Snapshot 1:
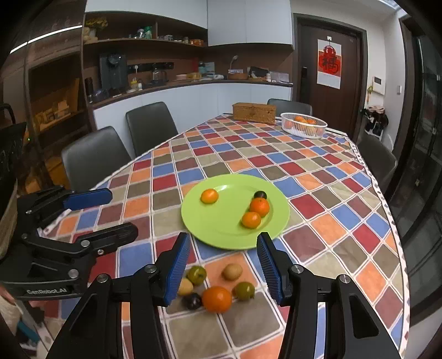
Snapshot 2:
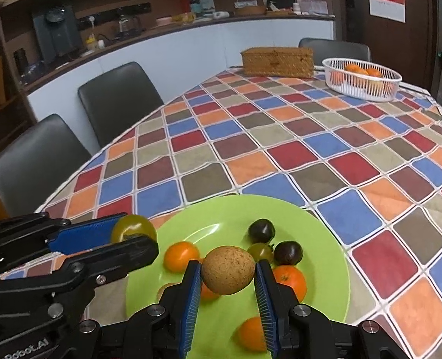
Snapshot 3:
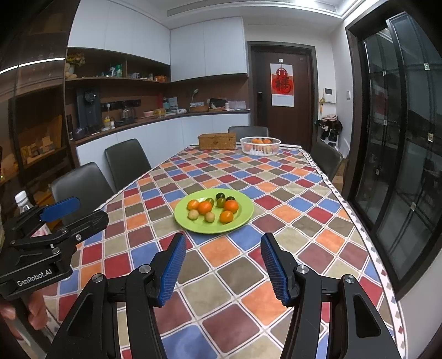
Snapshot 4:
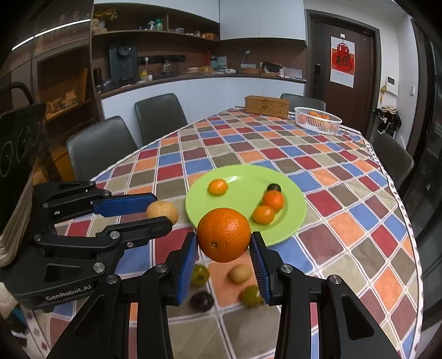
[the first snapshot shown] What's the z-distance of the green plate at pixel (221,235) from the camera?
29.0 centimetres

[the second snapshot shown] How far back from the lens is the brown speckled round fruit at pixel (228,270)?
10.6 centimetres

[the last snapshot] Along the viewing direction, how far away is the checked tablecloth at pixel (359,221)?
26.4 centimetres

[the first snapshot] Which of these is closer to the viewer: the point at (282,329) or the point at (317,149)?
the point at (282,329)

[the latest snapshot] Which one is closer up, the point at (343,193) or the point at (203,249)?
the point at (203,249)

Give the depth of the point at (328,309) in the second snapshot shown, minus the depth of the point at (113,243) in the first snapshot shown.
5.8 centimetres

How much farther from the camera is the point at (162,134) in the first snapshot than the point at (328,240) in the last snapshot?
89.1 centimetres

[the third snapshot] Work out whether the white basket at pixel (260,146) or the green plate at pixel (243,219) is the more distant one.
the white basket

